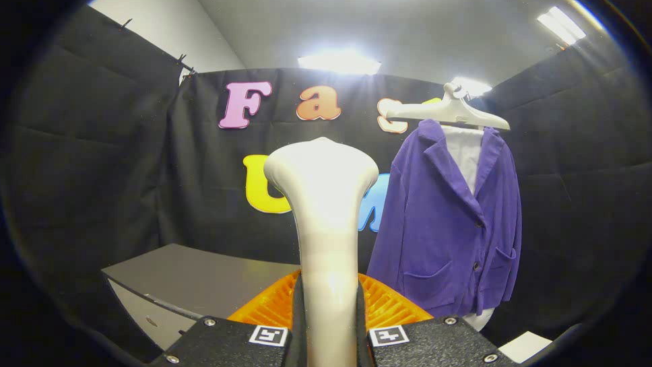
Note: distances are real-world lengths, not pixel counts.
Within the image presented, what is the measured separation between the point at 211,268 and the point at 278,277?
6.54 inches

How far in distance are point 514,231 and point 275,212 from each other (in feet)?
3.00

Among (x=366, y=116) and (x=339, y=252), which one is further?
(x=366, y=116)

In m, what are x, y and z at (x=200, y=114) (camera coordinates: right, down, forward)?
(-0.642, -0.395, 0.944)

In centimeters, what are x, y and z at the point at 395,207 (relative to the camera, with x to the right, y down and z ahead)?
(14.9, 5.9, 46.0)

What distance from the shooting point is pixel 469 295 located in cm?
36.8

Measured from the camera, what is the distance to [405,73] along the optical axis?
2750 millimetres

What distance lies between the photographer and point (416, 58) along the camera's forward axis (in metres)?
2.26

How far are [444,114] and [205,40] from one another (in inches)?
79.24

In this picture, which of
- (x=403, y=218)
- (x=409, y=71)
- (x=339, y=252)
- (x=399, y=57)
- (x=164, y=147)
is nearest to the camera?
(x=339, y=252)

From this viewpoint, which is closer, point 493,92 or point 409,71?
point 493,92

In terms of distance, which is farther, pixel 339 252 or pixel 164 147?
pixel 164 147

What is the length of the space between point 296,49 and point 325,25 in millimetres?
622

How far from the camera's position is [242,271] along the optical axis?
17.67 inches

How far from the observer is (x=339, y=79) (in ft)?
3.66

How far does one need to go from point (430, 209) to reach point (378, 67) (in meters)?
2.99

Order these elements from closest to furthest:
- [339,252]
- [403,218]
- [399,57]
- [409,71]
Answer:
1. [339,252]
2. [403,218]
3. [399,57]
4. [409,71]

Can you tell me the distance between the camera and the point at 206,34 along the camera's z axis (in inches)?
50.51

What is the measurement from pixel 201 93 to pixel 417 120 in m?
1.07

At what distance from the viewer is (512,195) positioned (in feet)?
1.36

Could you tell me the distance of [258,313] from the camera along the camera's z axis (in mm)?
86

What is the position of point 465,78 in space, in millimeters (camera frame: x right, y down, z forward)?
(2162, -1860, 2555)

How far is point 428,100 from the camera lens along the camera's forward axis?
1.13m
